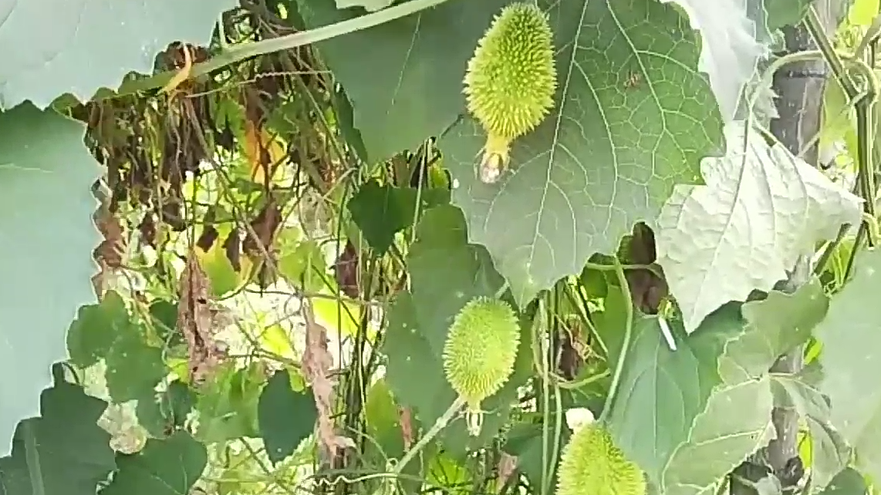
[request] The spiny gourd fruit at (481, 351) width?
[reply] About 3.3 centimetres
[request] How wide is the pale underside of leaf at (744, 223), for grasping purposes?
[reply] About 8.2 centimetres
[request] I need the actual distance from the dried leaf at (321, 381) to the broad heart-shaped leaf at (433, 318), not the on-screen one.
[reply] About 16.9 centimetres
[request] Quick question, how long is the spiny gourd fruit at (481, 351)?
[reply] About 6.1 centimetres
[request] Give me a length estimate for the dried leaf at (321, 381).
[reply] About 9.1 centimetres
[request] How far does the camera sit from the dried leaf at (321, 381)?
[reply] About 94.7 centimetres
